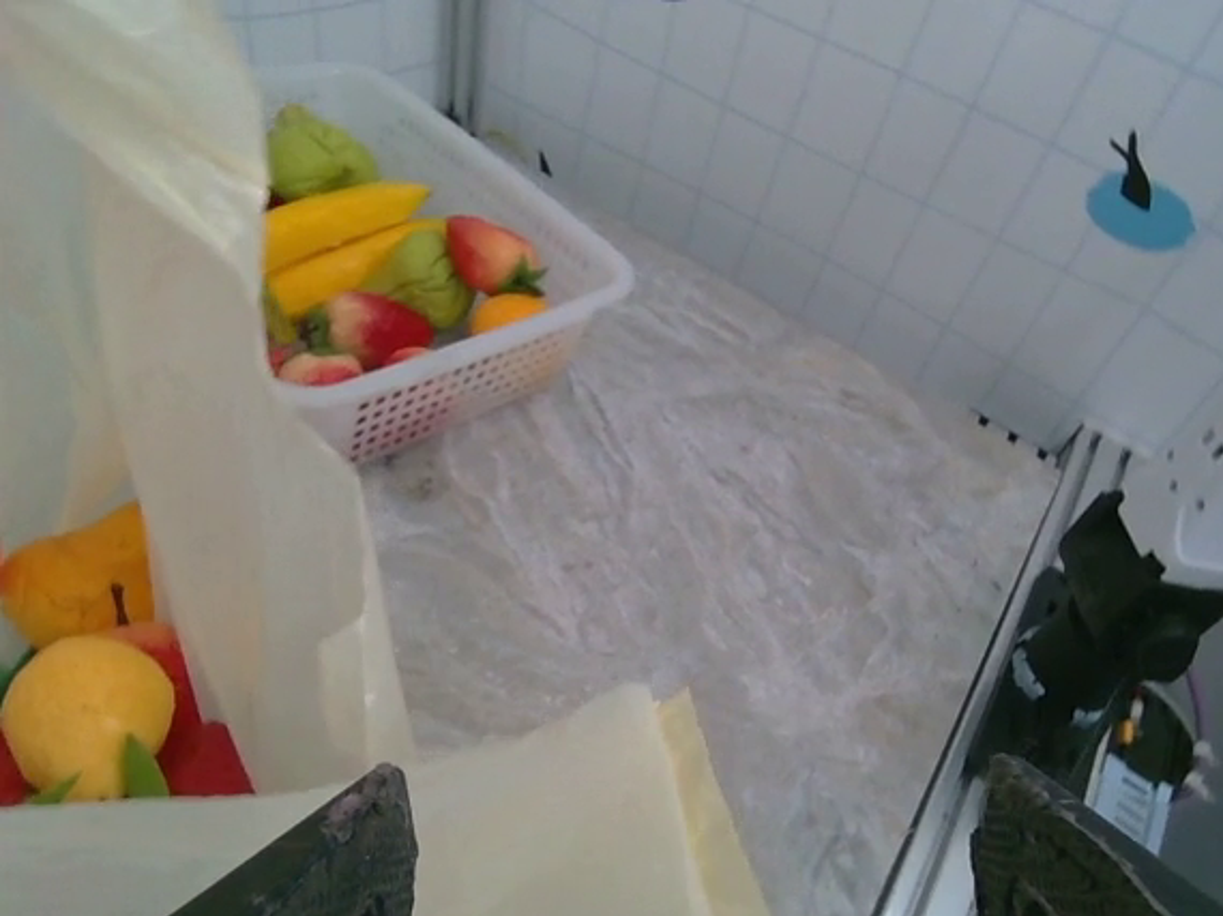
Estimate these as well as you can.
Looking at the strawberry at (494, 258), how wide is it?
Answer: Around 6.0 cm
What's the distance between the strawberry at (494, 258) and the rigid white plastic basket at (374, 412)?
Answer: Around 16.0 cm
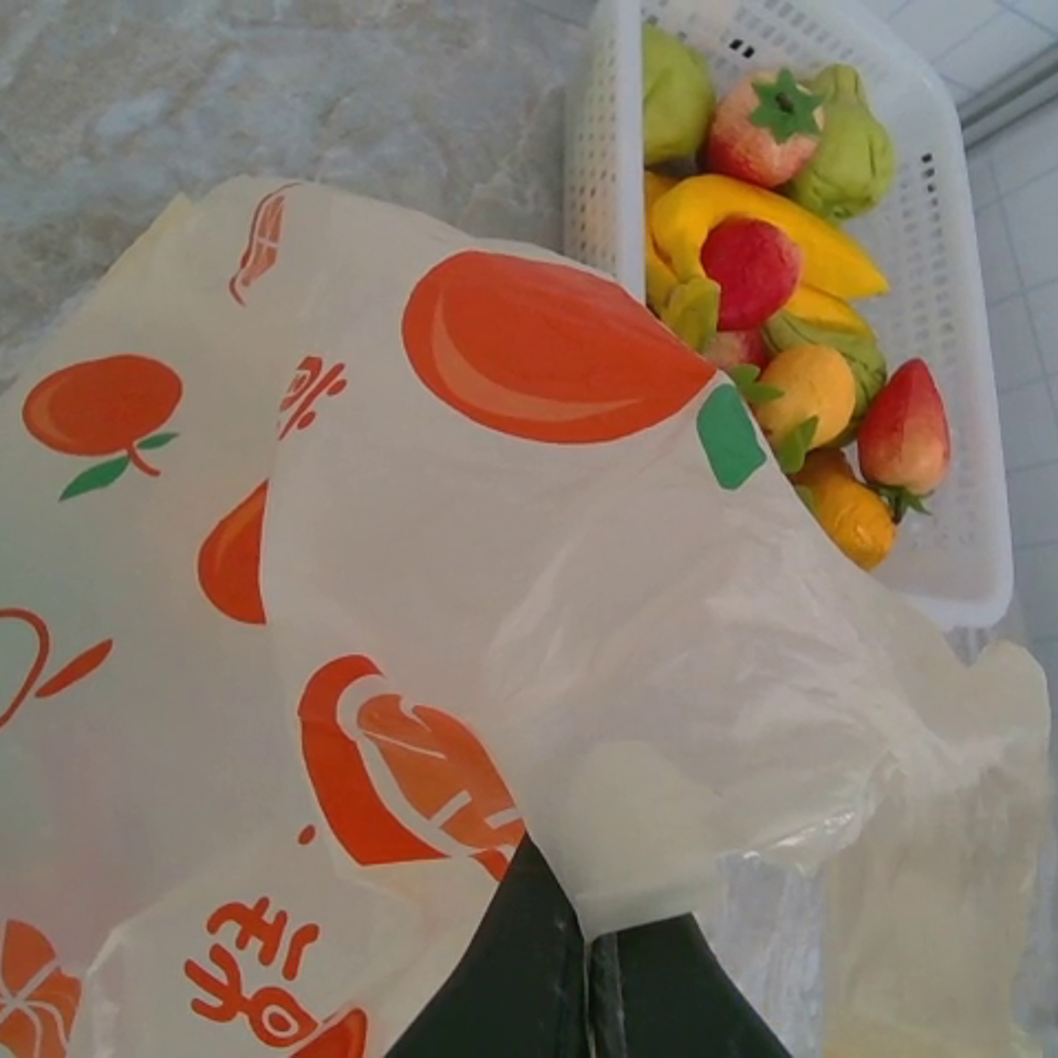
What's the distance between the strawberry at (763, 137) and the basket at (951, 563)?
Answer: Around 24.2 cm
